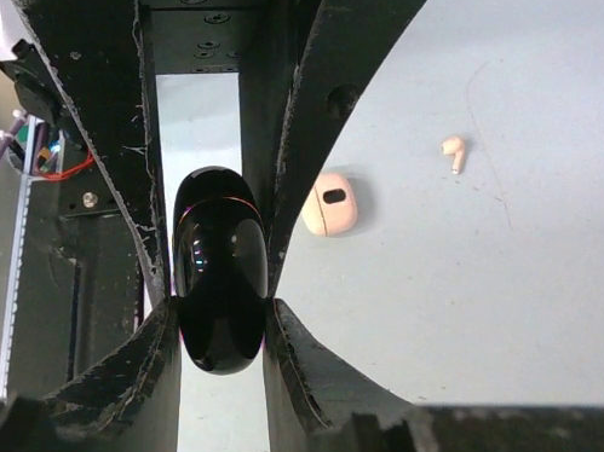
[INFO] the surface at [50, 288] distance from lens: 0.45 m
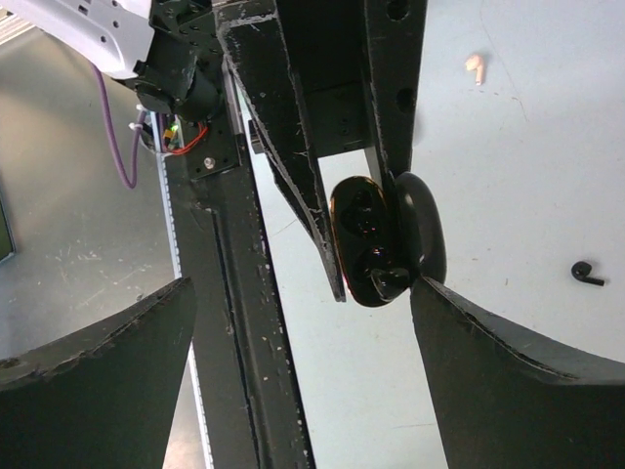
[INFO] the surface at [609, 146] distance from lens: 0.41 m
